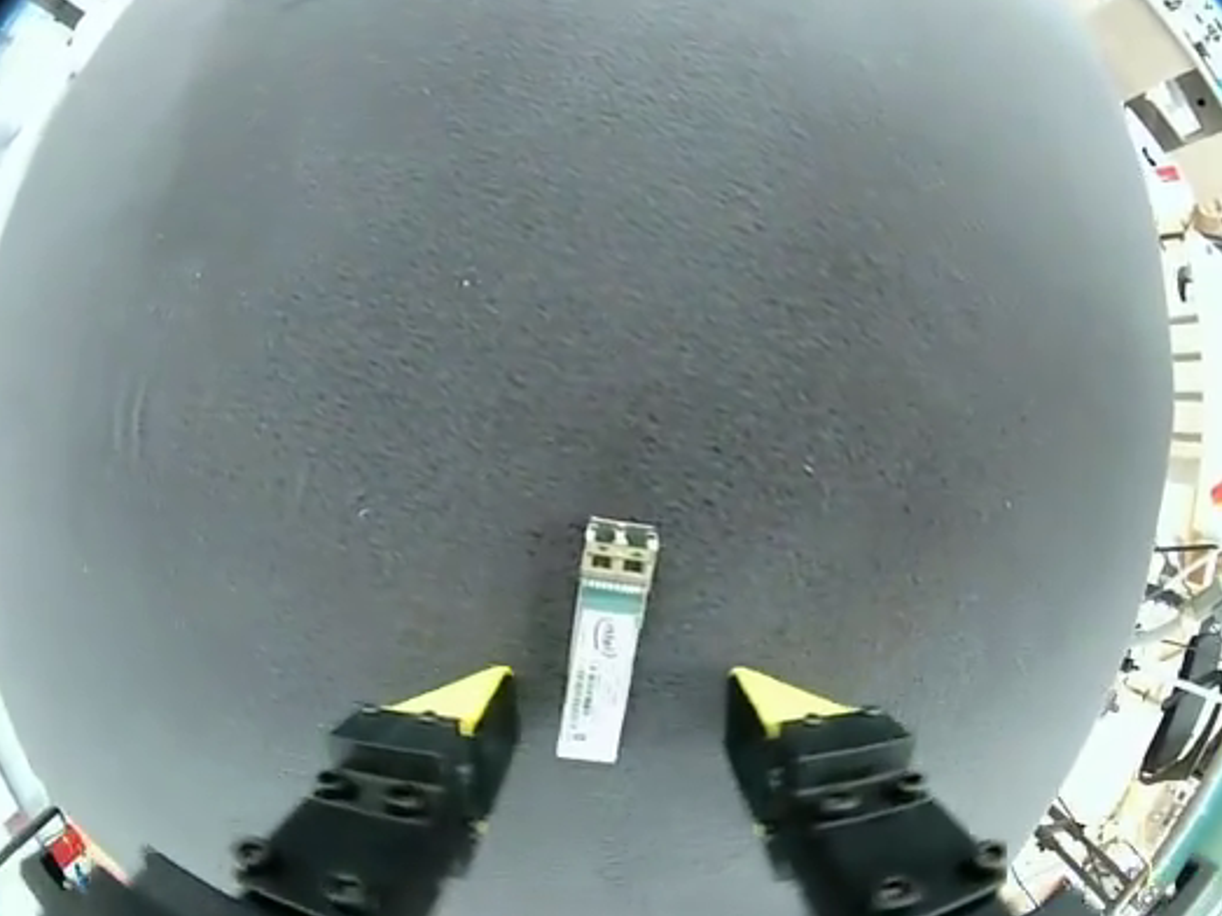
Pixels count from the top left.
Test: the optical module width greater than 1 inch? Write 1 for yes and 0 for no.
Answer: 0
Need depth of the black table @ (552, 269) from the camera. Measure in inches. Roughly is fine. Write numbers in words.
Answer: four inches
